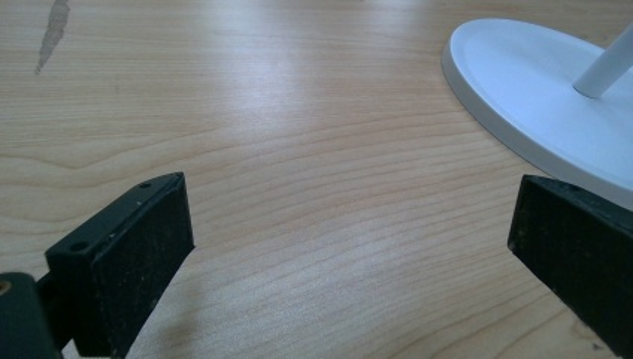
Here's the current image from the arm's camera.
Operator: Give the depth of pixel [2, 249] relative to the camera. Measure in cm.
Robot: That's 10.6 cm.
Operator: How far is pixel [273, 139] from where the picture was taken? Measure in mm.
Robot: Looks like 160 mm.
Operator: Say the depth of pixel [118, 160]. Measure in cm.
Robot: 13.6 cm, roughly.
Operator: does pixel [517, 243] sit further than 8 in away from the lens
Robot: Nope
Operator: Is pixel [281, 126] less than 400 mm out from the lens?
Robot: Yep
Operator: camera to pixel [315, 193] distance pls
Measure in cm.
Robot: Its depth is about 14.4 cm.
